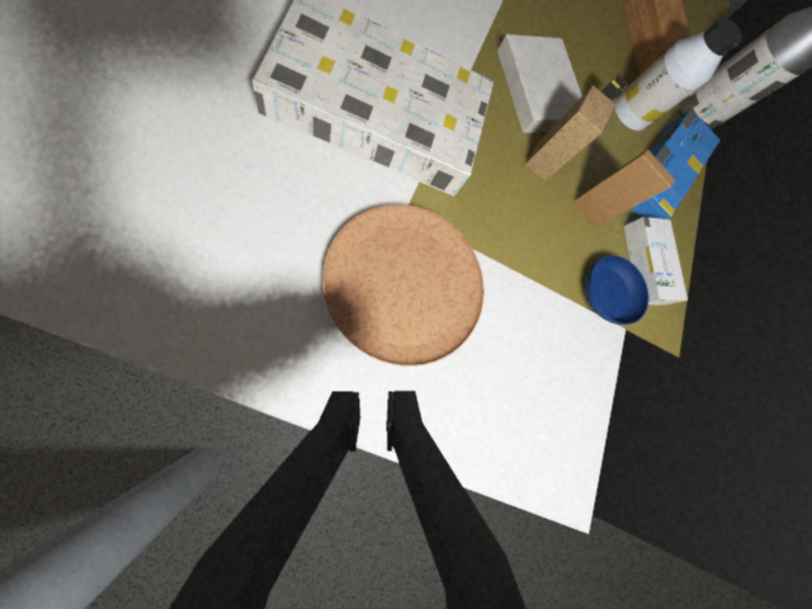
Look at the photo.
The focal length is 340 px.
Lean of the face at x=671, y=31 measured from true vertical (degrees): 90
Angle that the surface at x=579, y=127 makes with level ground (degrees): 90
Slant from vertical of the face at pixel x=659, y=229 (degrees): 90
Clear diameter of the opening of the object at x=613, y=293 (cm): 6.9
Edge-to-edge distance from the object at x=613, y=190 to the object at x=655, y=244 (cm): 3.0
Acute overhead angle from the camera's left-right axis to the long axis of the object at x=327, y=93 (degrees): 16
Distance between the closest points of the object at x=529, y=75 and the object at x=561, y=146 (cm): 1.0
